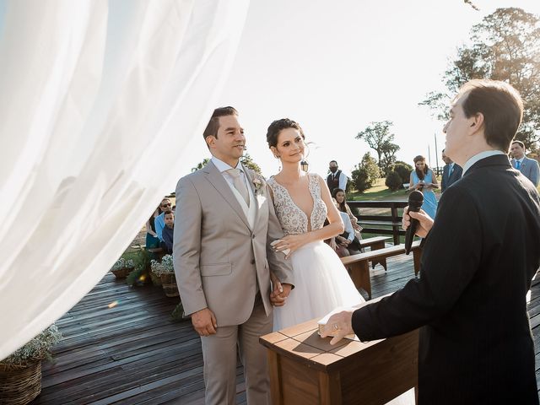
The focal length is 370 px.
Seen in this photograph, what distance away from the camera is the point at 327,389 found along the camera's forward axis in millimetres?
1163

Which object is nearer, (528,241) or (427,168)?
(528,241)

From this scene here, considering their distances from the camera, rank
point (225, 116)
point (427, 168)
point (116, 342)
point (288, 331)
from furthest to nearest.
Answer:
point (427, 168) → point (116, 342) → point (225, 116) → point (288, 331)

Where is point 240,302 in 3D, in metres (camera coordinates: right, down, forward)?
(-0.15, 0.50, 1.88)

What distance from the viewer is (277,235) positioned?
2.18 metres

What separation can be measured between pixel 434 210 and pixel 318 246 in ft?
13.8

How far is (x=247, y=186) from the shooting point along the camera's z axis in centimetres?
205

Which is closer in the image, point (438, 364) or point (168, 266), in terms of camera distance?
point (438, 364)

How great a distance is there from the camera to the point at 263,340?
139 centimetres

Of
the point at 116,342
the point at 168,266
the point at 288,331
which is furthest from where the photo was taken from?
the point at 168,266

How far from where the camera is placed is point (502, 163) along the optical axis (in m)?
1.12

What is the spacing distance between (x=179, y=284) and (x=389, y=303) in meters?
1.07

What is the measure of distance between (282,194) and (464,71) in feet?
78.2

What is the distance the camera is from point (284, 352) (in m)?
1.28

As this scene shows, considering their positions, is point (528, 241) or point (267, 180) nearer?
point (528, 241)

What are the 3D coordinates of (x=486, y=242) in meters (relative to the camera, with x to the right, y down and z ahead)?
(0.58, 0.11, 1.01)

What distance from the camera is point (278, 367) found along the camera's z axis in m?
1.35

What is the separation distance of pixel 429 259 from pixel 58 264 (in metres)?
0.91

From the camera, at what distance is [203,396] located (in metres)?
2.74

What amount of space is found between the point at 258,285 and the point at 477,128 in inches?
50.1

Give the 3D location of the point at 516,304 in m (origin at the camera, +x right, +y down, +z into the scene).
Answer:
(0.71, 0.29, 1.07)

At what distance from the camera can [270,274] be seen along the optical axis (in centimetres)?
213

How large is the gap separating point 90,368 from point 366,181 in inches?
727
